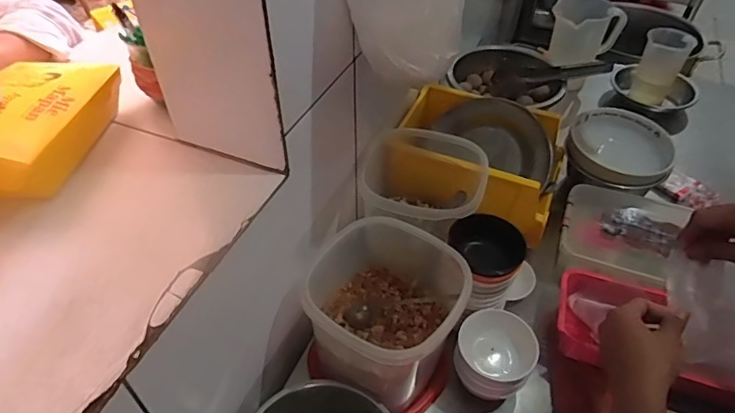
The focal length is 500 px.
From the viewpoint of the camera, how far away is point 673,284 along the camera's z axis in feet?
1.855

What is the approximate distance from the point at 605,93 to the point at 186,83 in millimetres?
972

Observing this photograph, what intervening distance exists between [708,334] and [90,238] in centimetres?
64.8

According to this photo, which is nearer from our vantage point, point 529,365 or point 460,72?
point 529,365

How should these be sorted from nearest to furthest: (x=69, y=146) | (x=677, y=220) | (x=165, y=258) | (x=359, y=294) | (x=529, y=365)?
(x=165, y=258)
(x=69, y=146)
(x=529, y=365)
(x=359, y=294)
(x=677, y=220)

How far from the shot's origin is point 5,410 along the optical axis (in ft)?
1.096

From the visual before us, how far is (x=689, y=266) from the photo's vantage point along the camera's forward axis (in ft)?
1.881

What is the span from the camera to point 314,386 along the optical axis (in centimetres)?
56.6

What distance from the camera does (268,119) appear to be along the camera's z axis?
0.491 m

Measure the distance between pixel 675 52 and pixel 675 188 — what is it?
12.97 inches

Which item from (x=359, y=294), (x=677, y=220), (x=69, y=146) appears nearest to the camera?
(x=69, y=146)

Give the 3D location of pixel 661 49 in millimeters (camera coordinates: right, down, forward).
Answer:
(614, -329, 1060)

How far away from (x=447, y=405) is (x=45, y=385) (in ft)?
1.483

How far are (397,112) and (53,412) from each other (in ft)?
2.256

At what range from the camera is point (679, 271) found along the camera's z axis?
0.570m

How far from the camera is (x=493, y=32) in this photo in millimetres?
2056

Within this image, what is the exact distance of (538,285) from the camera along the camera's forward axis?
77.0 cm

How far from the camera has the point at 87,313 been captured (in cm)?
39.1

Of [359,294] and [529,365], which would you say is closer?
[529,365]

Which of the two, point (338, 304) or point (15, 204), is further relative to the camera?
point (338, 304)

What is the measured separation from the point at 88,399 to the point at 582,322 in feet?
1.969

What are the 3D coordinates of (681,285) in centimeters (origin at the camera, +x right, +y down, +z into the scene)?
(35.4, 8.9, 56.4)

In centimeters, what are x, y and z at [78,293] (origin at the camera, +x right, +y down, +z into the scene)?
(-23.3, 7.0, 40.4)
